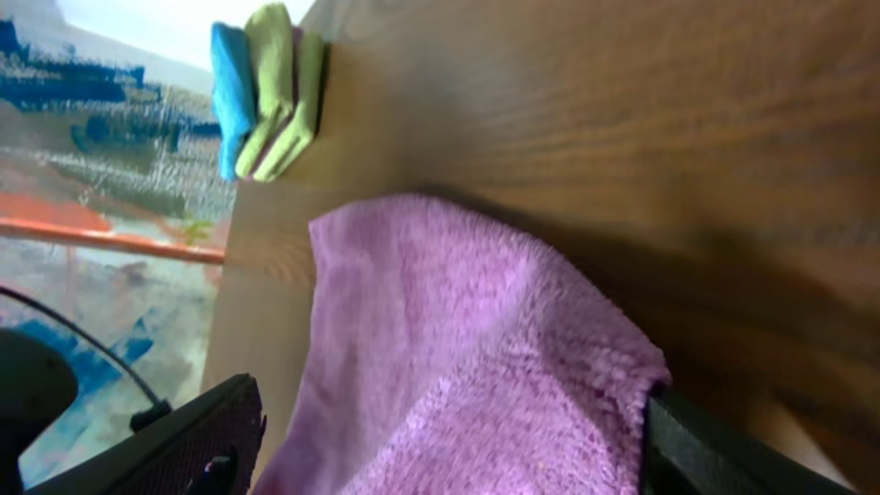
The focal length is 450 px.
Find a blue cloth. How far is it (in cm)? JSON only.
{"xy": [234, 103], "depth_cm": 44.6}
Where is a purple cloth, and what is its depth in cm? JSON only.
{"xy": [552, 377], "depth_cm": 11.3}
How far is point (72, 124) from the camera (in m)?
0.935
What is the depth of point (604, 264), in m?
0.141
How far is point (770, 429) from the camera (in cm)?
9.7
